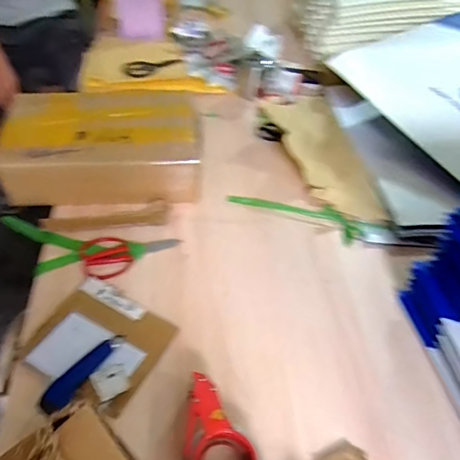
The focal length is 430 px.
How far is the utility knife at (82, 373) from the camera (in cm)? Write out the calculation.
Opposite edges: (117, 335), (47, 415)
Real size across the line of sight ≈ 15.7 cm
Size in pixels = √((117 - 47)² + (415 - 335)²) = 106 px
Distance = focal length × real size / size in pixels = 430 × 15.7 / 106 = 63.7 cm
